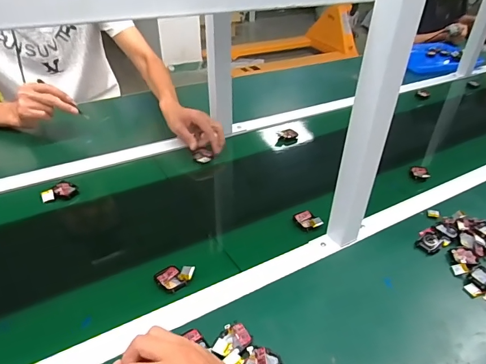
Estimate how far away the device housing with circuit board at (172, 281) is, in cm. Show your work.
Edge pixels: (159, 286), (194, 266)
Physical size ≈ 6.2 cm
Apparent size = √((194 − 159)² + (286 − 266)²) = 40 px
Focal length ≈ 380 px
Distance from the camera = focal length × physical size ÷ apparent size = 380 × 6.2 ÷ 40 = 58.9 cm
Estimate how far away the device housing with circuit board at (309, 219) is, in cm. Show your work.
Edge pixels: (293, 221), (323, 221)
Physical size ≈ 5.4 cm
Apparent size = 323 − 293 = 30 px
Distance from the camera = focal length × physical size ÷ apparent size = 380 × 5.4 ÷ 30 = 68.4 cm
